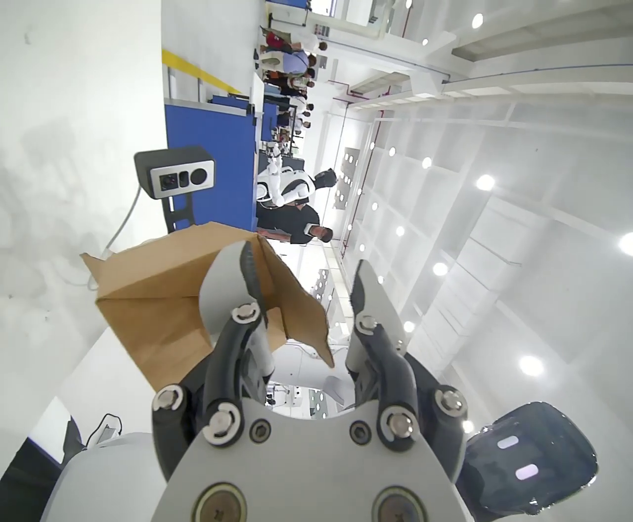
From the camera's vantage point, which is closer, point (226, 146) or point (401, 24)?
point (226, 146)

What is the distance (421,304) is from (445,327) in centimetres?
68.6

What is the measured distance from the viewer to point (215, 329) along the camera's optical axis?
0.098m

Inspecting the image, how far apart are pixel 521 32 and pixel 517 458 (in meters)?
5.643

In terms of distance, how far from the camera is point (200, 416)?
0.223 ft

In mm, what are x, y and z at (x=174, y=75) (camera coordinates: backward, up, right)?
(-1771, 1519, -1056)

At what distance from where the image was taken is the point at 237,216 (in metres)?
1.155

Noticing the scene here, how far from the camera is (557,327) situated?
3.438m

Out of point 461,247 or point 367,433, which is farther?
point 461,247

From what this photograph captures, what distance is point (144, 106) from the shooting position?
383mm

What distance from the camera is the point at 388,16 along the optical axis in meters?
4.836

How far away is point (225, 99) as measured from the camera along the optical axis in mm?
2726

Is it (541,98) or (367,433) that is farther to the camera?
(541,98)

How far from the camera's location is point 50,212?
23.7cm

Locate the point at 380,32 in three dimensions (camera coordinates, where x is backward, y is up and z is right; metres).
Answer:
(-4.707, 4.992, 1.531)

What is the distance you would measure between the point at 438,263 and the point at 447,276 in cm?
32.8

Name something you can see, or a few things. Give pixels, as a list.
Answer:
- carton (163, 306)

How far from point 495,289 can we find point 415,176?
121.86 inches
